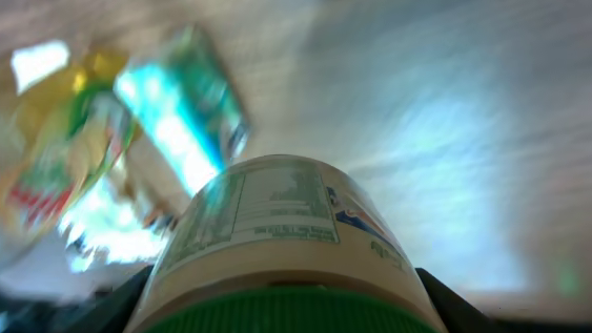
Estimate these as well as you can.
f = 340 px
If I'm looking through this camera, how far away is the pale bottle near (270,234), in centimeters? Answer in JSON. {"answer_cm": 7.0}
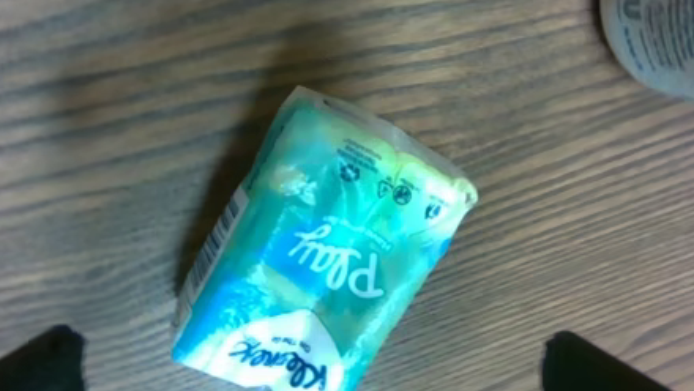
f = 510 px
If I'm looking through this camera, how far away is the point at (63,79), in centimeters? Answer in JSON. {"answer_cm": 12.0}
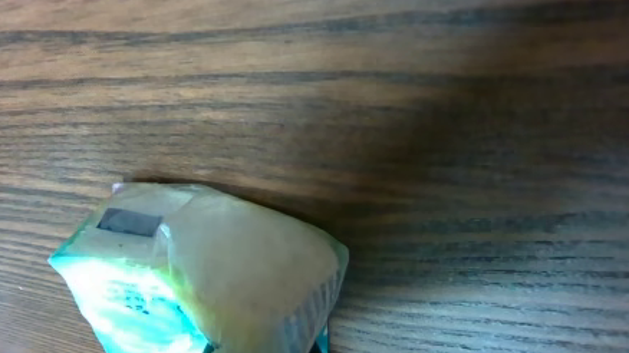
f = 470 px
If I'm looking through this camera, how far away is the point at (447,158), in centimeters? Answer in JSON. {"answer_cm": 6.8}
